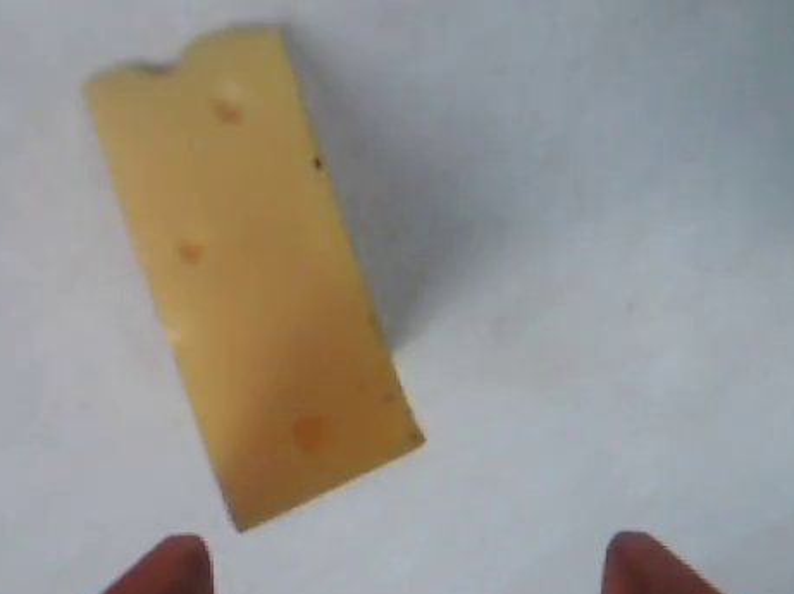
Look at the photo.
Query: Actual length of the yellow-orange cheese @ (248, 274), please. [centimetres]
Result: About 6.9 cm
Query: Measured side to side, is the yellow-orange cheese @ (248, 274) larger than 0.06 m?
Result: No
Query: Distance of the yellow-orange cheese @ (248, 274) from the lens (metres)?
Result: About 0.125 m
